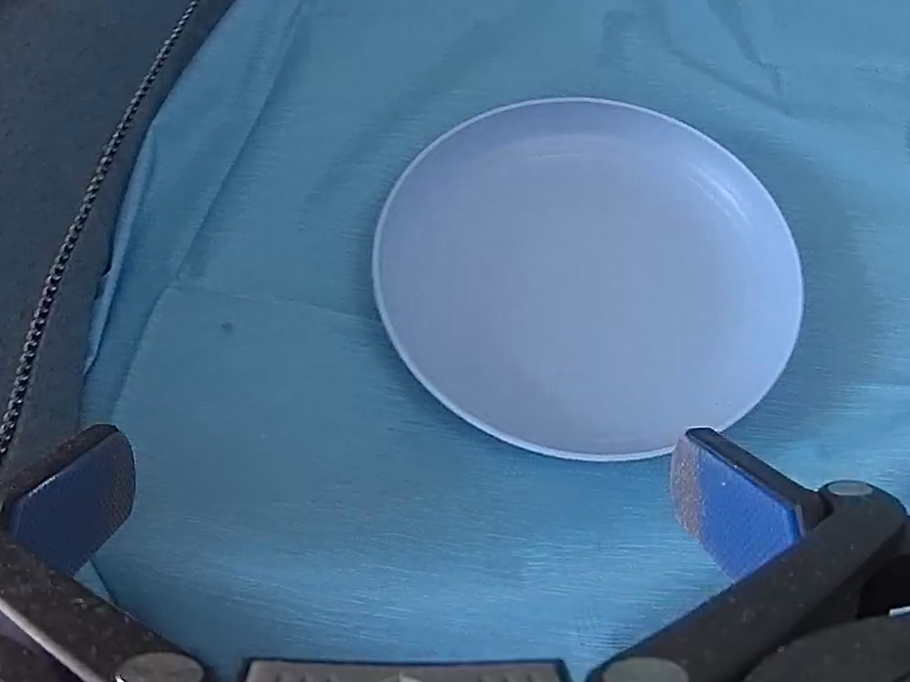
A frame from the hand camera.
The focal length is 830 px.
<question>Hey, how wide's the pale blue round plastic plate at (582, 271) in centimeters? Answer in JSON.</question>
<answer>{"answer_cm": 19.6}</answer>
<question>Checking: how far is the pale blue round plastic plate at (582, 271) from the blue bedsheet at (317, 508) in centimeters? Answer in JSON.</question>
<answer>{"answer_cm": 16.1}</answer>
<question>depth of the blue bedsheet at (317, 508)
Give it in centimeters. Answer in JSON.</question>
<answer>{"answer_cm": 32.2}</answer>
